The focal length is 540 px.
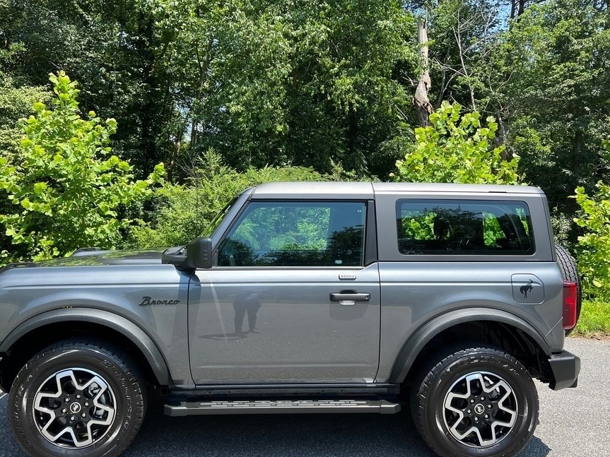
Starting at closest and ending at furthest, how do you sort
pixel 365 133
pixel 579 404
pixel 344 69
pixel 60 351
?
pixel 60 351 < pixel 579 404 < pixel 344 69 < pixel 365 133

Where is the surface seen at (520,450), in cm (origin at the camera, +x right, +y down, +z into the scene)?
(141, 146, 361)

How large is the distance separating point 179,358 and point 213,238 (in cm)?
81

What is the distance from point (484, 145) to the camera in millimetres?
8117

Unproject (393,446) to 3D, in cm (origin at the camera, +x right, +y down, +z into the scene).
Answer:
(62, 154, 384)

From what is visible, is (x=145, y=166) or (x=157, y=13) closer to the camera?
(x=157, y=13)

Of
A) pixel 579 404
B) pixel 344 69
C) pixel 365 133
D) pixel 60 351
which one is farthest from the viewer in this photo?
pixel 365 133

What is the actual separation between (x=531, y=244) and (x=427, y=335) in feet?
3.15

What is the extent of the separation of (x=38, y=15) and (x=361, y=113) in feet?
33.4

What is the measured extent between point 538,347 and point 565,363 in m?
0.18

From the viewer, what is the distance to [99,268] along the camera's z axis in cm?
355

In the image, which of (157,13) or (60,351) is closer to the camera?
(60,351)

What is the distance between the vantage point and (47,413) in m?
3.36

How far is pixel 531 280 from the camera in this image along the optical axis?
3603mm

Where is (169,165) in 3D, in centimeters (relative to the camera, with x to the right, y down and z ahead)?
(-474, -221, 1869)

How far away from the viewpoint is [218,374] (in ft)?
11.5

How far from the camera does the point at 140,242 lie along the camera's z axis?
936 cm

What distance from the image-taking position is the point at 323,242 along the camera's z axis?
3682 mm

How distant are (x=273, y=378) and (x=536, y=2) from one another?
63.0 feet

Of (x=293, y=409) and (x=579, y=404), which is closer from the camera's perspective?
(x=293, y=409)

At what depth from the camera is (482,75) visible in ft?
55.6

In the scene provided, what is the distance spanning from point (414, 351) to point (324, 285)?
715 millimetres

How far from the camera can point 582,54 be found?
563 inches
